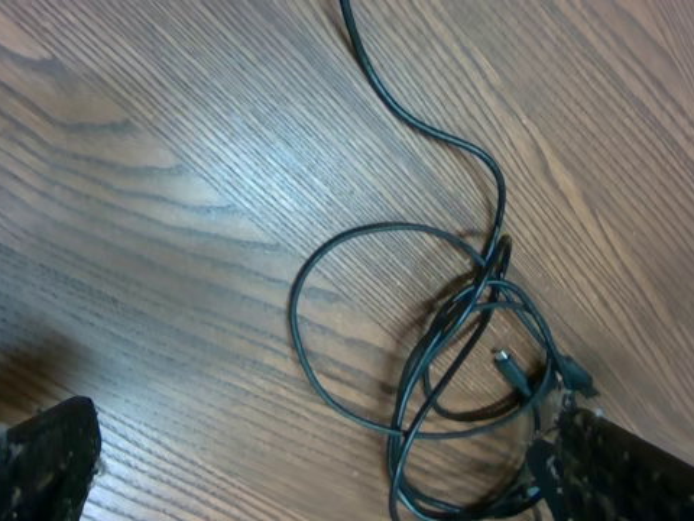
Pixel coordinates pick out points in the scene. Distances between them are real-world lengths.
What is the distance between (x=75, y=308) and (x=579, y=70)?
0.332 metres

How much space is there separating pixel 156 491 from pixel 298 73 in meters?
0.237

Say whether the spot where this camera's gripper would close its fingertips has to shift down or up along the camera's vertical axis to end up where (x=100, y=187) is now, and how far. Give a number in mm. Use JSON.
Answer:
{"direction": "up", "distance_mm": 68}

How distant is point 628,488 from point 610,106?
0.320 m

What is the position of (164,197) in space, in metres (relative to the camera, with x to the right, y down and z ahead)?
(-0.090, -0.031, 0.228)

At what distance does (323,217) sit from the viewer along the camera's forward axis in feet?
0.857

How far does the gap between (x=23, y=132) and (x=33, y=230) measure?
0.044 meters

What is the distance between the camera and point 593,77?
31.7 centimetres

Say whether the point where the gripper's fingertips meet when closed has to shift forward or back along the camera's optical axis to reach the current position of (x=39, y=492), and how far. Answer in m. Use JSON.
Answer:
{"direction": "back", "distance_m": 0.018}

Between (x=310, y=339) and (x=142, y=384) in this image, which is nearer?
(x=142, y=384)

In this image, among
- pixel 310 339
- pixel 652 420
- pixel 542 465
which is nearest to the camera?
pixel 310 339

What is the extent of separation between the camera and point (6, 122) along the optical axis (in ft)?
0.653

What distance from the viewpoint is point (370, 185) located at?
269 mm

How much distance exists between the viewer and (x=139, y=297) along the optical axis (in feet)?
0.761

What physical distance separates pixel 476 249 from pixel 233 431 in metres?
0.184

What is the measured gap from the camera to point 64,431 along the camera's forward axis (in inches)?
3.19

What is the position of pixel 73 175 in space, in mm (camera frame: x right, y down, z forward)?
(-126, -39, 212)

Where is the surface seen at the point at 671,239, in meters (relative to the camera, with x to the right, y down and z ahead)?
(0.255, -0.016, 0.373)

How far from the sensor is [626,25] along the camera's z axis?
1.049ft

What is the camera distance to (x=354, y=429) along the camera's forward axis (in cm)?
29.3

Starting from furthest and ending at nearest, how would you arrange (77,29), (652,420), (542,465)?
(652,420) → (542,465) → (77,29)

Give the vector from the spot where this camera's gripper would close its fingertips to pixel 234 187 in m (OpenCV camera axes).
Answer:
(-0.054, -0.071, 0.145)

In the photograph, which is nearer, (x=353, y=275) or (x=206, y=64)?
(x=206, y=64)

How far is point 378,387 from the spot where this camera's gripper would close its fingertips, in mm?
205

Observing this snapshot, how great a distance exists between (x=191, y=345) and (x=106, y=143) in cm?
10.8

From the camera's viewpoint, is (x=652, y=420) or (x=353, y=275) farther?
(x=652, y=420)

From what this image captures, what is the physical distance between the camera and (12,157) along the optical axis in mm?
202
